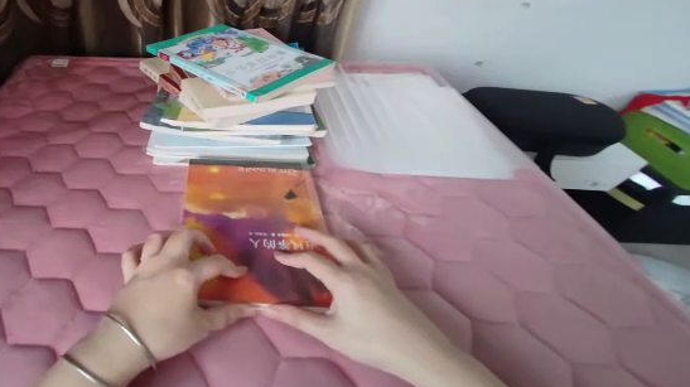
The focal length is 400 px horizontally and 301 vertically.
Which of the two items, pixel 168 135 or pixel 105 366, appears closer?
pixel 105 366

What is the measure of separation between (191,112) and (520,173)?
1.394 feet

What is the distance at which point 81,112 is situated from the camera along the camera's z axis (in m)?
0.524

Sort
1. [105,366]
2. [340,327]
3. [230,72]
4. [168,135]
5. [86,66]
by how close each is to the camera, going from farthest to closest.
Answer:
1. [86,66]
2. [168,135]
3. [230,72]
4. [340,327]
5. [105,366]

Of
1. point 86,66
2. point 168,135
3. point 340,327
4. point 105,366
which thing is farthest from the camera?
point 86,66

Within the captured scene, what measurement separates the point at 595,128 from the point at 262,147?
2.774 ft

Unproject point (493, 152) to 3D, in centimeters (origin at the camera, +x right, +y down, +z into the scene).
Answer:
(18.2, -7.9, 63.3)

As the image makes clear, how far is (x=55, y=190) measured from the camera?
42.2 centimetres

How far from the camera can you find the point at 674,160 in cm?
147.4

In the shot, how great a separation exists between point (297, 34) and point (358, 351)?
672 mm

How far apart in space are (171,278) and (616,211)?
1.472 meters

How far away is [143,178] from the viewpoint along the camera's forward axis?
47.3cm

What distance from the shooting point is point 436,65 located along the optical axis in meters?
1.076

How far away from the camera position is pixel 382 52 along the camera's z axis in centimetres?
98.5

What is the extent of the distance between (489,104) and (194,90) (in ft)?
2.488

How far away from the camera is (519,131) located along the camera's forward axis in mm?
1052

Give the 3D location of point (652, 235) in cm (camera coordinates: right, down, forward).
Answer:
(79.1, 10.0, 161.3)

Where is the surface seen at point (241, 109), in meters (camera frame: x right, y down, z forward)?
(-0.107, -0.119, 0.440)

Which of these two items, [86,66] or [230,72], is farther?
[86,66]

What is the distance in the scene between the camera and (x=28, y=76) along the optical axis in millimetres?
539

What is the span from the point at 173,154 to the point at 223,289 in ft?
0.731

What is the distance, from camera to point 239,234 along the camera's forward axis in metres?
0.432
